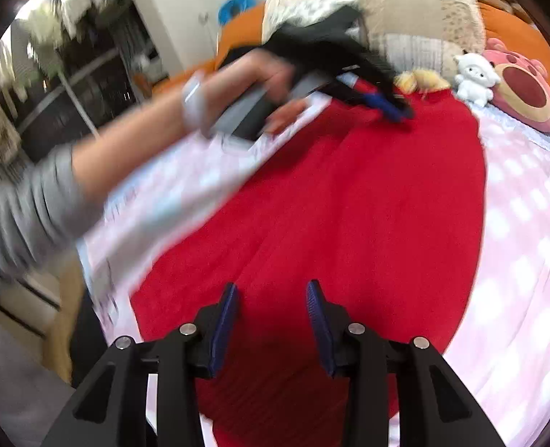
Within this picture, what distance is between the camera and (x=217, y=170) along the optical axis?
37.0 cm

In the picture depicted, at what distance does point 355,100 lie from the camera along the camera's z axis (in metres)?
0.245

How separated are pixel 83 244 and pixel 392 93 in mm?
717

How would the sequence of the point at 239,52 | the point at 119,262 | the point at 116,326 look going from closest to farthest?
the point at 116,326 → the point at 119,262 → the point at 239,52

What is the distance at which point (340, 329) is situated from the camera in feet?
0.263

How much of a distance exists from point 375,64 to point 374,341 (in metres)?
0.222

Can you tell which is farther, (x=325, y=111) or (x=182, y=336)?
(x=325, y=111)

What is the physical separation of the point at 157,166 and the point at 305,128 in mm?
412

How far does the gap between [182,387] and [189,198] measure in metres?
0.332

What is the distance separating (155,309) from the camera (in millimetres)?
150

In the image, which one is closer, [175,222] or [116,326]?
[116,326]

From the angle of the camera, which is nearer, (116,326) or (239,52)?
(116,326)

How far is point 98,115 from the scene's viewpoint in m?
1.819

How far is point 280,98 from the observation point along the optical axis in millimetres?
180

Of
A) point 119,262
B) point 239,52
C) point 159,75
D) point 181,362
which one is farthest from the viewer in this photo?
point 159,75

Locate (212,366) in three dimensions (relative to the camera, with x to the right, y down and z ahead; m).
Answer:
(-0.022, 0.050, 0.064)

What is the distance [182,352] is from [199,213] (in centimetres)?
26.5

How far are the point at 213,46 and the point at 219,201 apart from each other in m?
1.613

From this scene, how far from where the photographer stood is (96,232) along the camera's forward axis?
0.435m

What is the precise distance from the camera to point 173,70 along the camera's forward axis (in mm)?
1241

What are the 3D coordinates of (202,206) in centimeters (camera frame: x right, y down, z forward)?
(-10.9, -2.6, 31.8)

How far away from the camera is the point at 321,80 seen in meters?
0.182

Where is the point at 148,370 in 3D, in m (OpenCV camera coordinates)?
(-0.050, 0.058, 0.062)
